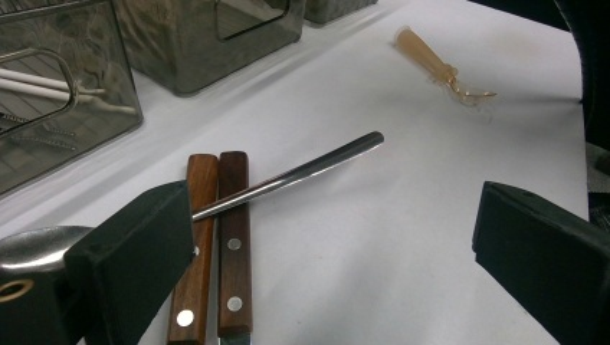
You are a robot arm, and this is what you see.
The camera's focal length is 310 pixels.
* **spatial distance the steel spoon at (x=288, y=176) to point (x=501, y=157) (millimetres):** 173
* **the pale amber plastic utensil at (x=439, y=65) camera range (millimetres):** 302
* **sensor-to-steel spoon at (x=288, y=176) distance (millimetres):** 160
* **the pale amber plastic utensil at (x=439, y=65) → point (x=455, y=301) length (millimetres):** 231
